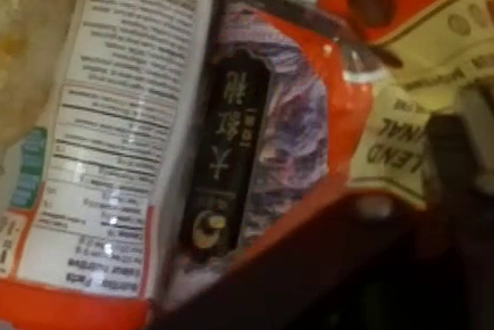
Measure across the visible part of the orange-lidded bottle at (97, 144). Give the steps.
Physical span ≈ 5.6 cm
Endpoints: (47, 126), (188, 177)
Span in the image = √((188 - 47)² + (177 - 126)²) = 150 px
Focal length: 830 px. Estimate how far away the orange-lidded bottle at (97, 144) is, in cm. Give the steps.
Distance = focal length · physical span / span in the image = 830 · 5.6 / 150 = 31.0 cm
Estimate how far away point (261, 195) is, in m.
0.32
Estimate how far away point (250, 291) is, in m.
0.10
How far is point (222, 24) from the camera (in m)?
0.34
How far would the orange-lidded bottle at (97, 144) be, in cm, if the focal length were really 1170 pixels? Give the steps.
Distance = focal length · physical span / span in the image = 1170 · 5.6 / 150 = 43.7 cm
